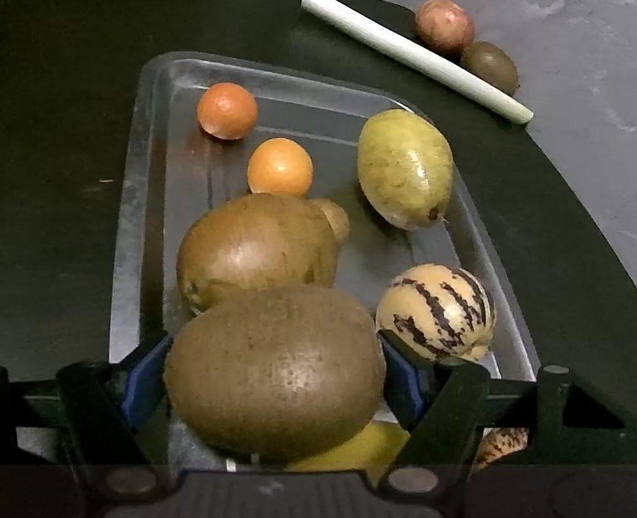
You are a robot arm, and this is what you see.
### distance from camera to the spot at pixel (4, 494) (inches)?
The spot at pixel (4, 494) sits about 1.9 in away.

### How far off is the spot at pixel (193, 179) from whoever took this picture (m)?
I'd say 0.240 m.

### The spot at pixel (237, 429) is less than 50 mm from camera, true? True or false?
false

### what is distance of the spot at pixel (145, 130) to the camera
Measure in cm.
Roughly 22.6 cm from the viewpoint.

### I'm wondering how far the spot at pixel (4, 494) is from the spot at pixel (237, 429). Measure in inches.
Close to 2.7 in.

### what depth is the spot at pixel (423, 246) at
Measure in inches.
About 10.8 in from the camera.

